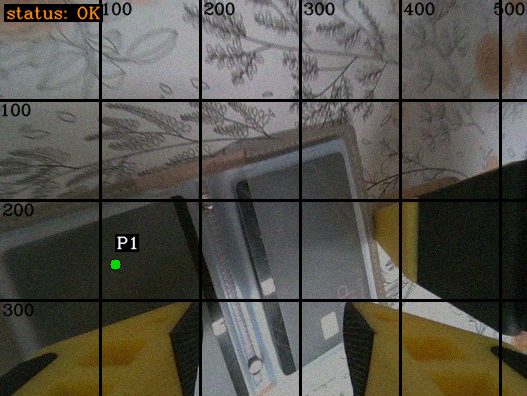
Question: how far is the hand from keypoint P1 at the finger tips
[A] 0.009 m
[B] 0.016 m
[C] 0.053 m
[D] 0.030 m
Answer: [C] 0.053 m

